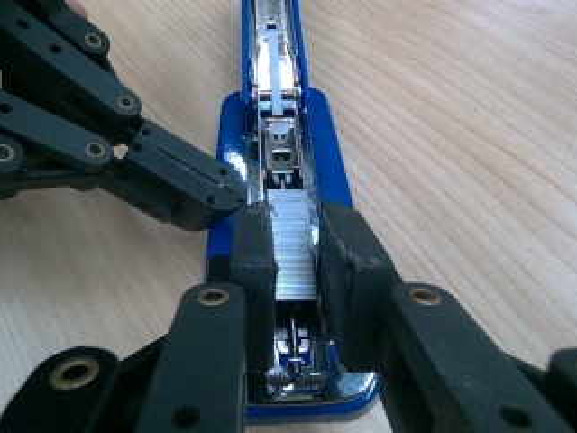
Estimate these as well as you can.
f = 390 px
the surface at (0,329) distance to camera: 0.134m
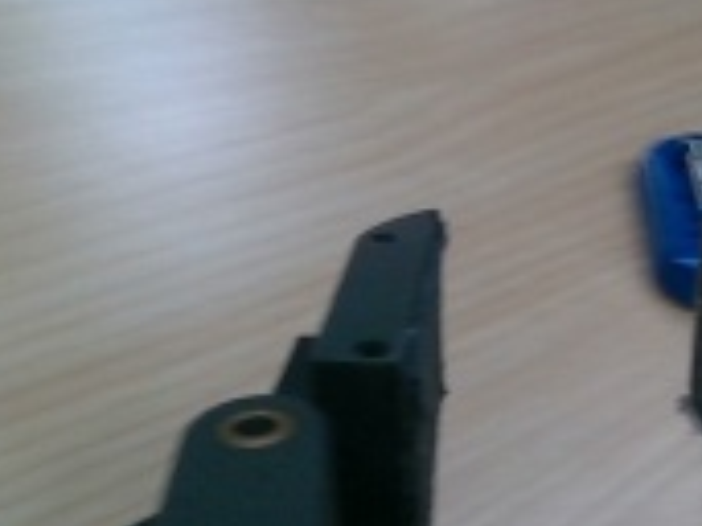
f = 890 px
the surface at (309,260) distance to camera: 0.191m
